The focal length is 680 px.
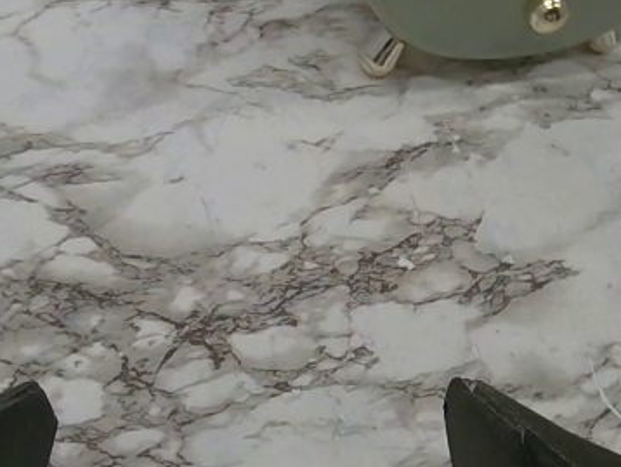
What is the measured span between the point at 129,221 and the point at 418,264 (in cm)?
14.9

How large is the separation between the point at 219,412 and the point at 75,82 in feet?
0.704

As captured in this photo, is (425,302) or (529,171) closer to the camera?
(425,302)

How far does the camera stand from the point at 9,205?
0.340 metres

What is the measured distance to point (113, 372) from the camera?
0.972 ft

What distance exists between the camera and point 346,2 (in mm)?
460

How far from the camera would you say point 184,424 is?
0.941ft

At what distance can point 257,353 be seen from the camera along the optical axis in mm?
311

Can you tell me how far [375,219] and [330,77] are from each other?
0.105 metres

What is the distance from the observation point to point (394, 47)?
1.337 feet

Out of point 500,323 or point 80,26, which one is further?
point 80,26

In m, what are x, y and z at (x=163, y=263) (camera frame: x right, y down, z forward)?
(-0.072, 0.015, 0.332)

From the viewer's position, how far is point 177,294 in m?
0.323

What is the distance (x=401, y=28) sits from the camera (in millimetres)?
379

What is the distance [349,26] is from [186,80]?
11.3 centimetres

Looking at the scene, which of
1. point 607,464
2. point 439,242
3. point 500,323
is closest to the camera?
point 607,464

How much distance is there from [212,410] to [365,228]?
12.6 cm

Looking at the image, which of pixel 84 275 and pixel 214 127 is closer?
pixel 84 275

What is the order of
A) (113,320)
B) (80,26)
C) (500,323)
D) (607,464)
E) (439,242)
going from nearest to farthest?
(607,464)
(113,320)
(500,323)
(439,242)
(80,26)

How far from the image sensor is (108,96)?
390 mm

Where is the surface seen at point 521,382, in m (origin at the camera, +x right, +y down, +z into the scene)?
(0.099, 0.070, 0.319)

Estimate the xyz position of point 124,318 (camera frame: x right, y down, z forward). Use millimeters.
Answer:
(-87, 40, 312)

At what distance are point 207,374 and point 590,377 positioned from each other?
0.182 metres
